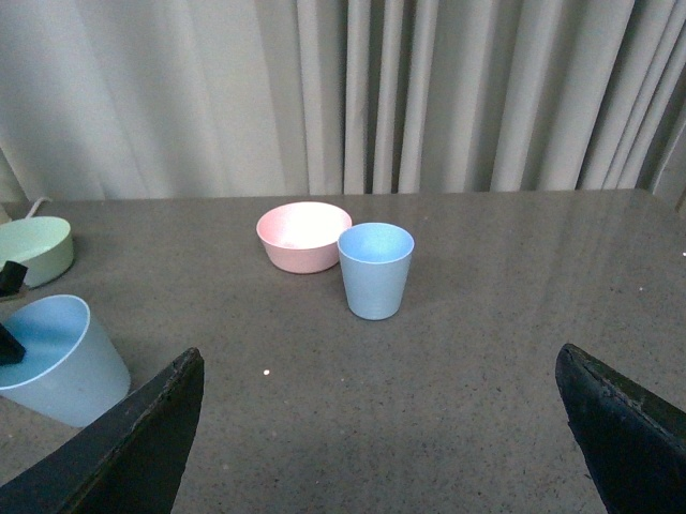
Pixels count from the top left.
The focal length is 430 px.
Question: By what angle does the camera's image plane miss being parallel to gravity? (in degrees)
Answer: 33°

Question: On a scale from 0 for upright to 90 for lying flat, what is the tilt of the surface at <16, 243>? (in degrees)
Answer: 39°

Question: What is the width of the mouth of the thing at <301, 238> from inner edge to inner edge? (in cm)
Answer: 11.4 centimeters

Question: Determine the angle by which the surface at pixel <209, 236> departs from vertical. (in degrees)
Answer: 90°

